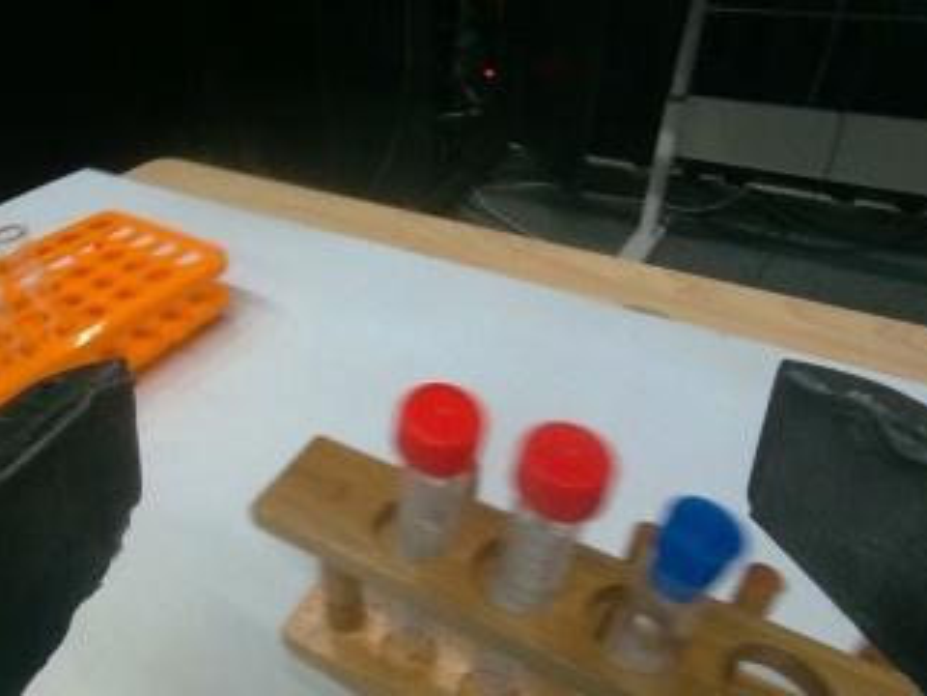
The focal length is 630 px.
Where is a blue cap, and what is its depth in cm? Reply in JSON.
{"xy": [702, 535], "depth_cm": 12.6}
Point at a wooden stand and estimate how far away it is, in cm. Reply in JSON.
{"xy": [325, 503], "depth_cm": 18.2}
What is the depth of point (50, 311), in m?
0.318
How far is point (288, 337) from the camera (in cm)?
39.3
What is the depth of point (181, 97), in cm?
157.5
